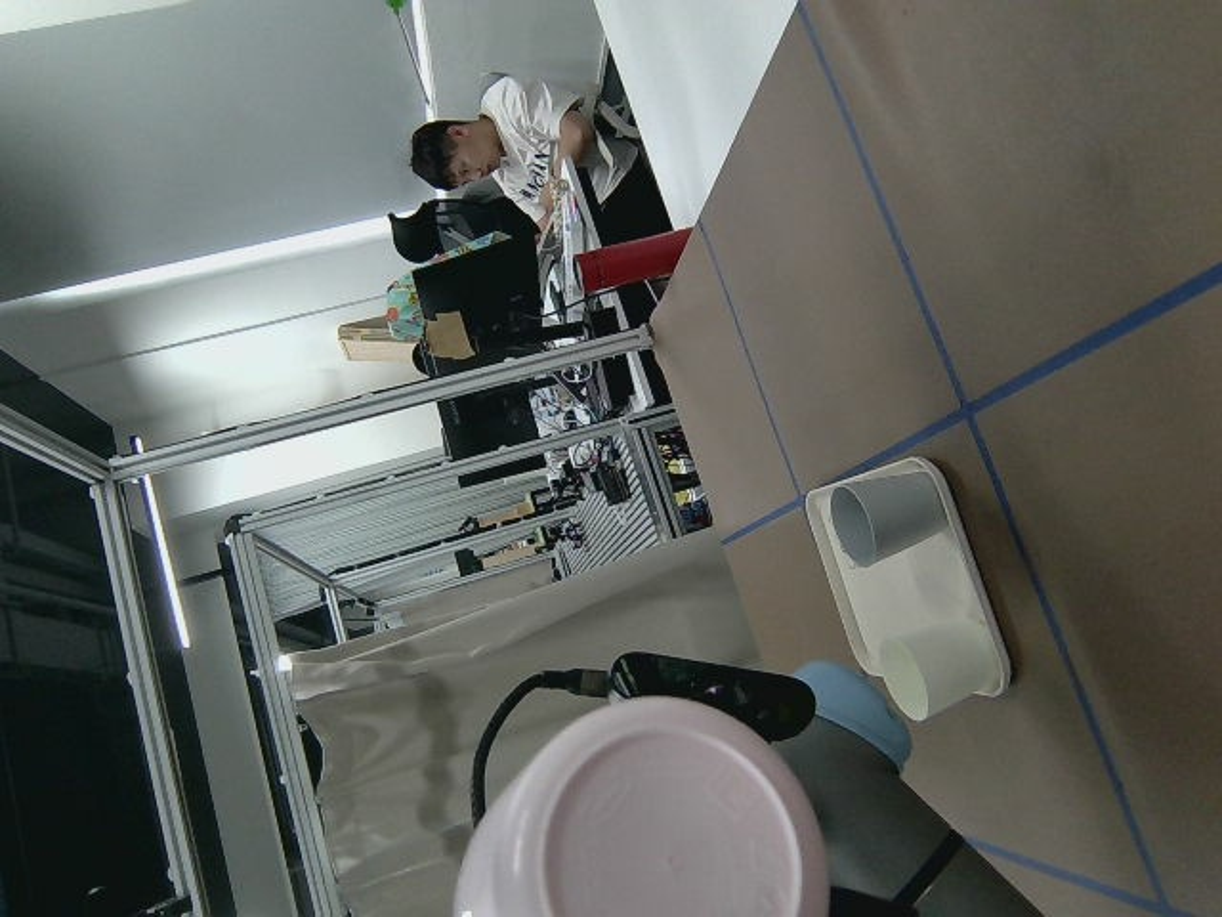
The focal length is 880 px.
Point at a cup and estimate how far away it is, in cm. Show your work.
Location: (884, 516)
Endpoints: (837, 531), (940, 497)
Size in the image = √((940 - 837)² + (531 - 497)²) = 108 px
Physical size ≈ 9.5 cm
Distance = focal length · physical size / size in the image = 880 · 9.5 / 108 = 77.4 cm
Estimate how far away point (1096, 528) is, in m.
0.610
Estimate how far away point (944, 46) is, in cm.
62.6
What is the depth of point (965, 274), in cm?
67.3
